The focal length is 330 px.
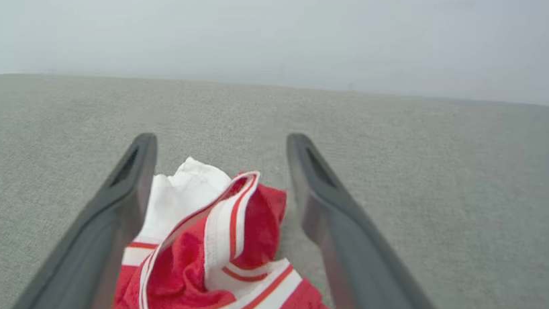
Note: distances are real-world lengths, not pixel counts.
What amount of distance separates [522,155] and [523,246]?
0.398ft

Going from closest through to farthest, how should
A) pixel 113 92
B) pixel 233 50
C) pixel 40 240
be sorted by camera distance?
pixel 40 240, pixel 113 92, pixel 233 50

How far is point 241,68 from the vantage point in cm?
64.8

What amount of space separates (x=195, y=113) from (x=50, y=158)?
6.99 inches

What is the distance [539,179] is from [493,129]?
7.7 centimetres

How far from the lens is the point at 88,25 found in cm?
63.2

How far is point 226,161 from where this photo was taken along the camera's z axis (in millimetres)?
335

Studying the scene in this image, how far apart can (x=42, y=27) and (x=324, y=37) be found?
0.630m

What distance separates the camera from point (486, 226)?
0.288 m

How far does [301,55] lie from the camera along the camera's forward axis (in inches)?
24.17

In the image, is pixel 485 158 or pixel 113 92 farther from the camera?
pixel 113 92

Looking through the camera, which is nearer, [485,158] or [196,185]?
[196,185]

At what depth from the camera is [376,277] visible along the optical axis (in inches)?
2.75

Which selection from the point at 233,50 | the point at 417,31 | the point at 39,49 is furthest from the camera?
the point at 39,49

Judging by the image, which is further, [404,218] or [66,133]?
[66,133]

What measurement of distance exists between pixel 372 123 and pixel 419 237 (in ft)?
0.496

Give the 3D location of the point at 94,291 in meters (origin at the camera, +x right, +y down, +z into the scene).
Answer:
(-0.035, 0.027, 0.061)

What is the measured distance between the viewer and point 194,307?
17.7 centimetres

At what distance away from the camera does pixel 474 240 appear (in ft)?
0.913

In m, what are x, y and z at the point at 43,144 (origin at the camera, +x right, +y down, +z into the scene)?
(-0.277, -0.010, 0.352)

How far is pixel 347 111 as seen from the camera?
41.1 cm

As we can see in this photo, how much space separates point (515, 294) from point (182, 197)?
24.6 centimetres
